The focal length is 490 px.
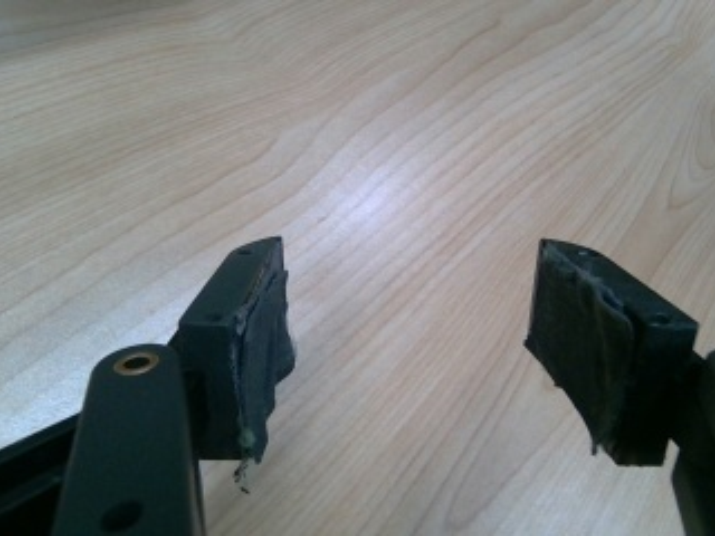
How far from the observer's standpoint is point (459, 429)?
14.7 cm

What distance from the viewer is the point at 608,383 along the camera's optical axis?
0.254 ft

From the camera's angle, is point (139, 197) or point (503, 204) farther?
point (503, 204)

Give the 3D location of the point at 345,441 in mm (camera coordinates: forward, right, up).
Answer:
(136, -3, -49)

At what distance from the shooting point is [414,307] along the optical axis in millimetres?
162

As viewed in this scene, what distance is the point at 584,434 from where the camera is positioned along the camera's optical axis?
159mm

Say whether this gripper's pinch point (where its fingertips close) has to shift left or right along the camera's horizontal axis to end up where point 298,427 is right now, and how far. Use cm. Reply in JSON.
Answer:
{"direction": "left", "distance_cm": 2.8}

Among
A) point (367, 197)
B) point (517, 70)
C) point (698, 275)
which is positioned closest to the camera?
point (367, 197)

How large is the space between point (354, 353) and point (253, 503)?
0.162 feet

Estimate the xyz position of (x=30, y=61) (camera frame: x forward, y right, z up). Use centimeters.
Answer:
(16.0, -10.9, 6.9)

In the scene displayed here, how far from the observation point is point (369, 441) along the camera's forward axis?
0.452 ft

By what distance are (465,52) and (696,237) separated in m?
0.140

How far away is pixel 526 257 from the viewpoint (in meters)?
0.186

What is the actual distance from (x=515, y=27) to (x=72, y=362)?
257 millimetres

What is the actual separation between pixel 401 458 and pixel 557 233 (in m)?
0.115

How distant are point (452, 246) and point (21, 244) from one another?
5.35 inches

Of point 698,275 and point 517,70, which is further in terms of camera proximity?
point 517,70

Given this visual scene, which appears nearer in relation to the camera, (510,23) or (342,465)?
(342,465)

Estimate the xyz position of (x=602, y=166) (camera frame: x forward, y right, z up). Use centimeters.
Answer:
(22.6, 11.5, 4.8)

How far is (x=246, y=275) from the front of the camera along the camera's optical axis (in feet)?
0.275

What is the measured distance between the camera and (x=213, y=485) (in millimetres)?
121

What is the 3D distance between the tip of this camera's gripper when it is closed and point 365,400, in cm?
4.6

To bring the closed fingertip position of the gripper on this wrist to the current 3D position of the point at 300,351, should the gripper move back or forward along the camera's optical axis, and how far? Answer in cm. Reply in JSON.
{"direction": "forward", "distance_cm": 3.1}

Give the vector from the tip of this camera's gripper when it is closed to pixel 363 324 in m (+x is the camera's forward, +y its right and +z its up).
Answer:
(0.041, -0.009, -0.012)

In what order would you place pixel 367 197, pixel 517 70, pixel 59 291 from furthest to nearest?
pixel 517 70
pixel 367 197
pixel 59 291

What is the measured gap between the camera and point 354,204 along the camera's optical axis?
0.173 m

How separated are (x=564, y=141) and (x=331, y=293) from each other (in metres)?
0.144
